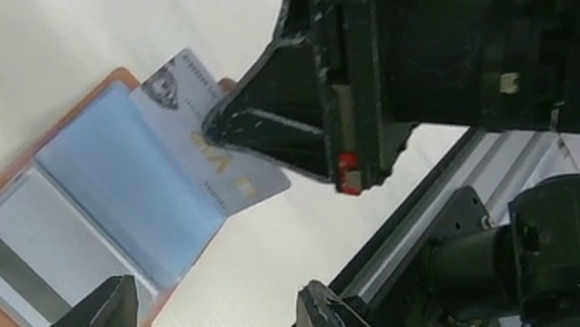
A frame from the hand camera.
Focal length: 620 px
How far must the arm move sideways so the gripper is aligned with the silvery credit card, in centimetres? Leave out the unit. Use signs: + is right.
-2.0
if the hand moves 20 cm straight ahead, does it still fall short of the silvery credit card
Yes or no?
no
